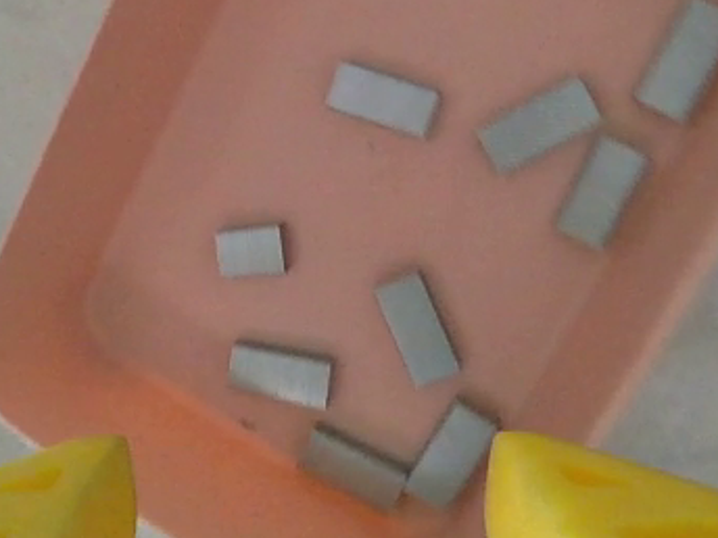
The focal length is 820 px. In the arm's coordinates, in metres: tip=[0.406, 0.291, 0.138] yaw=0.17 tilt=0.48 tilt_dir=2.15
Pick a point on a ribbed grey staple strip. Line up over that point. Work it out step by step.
Ribbed grey staple strip: pixel (675, 82)
Going straight down, the gripper lands at: (397, 302)
Gap right in the picture ≈ 0.064 m
Gap up in the picture ≈ 0.052 m
Picture right, in the arm's axes = (cos(yaw), sin(yaw)) = (cos(0.17), sin(0.17)) = (0.986, 0.169)
Picture up, in the arm's axes = (-sin(yaw), cos(yaw)) = (-0.169, 0.986)
Move = gap right · picture right + gap up · picture up = 0.064 · (0.986, 0.169) + 0.052 · (-0.169, 0.986) = (0.054, 0.062) m
Target = tip + move = (0.406, 0.291) + (0.054, 0.062) = (0.460, 0.353) m
Length of the move = √(0.054² + 0.062²) = 0.082 m
Already lined up (within 0.02 m)? 0.082 ≥ 0.02, so no
